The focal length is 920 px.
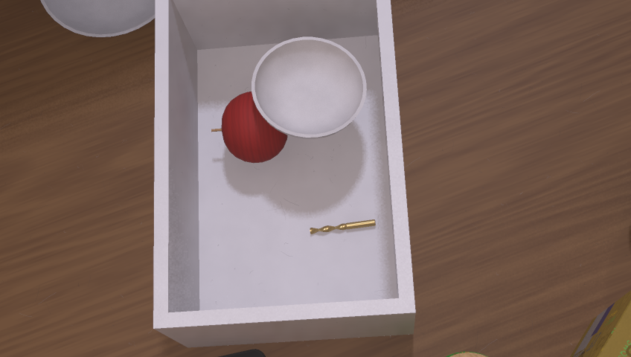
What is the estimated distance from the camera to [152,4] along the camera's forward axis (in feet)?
3.000

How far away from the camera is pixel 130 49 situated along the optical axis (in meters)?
0.910

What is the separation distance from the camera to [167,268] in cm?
71.5

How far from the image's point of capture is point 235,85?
0.885m

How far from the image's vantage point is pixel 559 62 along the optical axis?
86.6 cm

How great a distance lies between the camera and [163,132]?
75.0 centimetres

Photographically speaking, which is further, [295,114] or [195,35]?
[195,35]

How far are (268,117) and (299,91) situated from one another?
5.4cm

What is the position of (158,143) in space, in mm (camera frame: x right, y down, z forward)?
(-127, -28, 747)

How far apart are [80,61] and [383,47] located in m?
0.328

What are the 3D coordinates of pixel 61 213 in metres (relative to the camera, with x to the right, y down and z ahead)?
(-0.239, 0.033, 0.865)

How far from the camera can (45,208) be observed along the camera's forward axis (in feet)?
2.846

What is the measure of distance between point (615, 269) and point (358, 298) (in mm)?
227

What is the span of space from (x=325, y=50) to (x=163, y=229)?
0.734 feet

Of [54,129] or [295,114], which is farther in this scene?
[54,129]

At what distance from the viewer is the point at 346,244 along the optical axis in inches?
32.62

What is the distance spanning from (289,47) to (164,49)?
0.114 m

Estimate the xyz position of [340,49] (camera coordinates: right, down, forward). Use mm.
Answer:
(22, -114, 814)

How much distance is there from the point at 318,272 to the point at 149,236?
0.161 meters

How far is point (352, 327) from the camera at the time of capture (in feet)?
2.451
